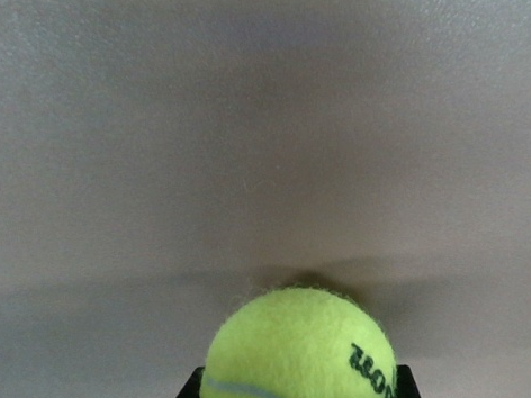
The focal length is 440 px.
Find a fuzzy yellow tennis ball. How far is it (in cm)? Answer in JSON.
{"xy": [299, 383], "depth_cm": 11.6}
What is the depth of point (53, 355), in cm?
17.9
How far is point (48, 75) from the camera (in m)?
0.131
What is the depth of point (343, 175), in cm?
14.4
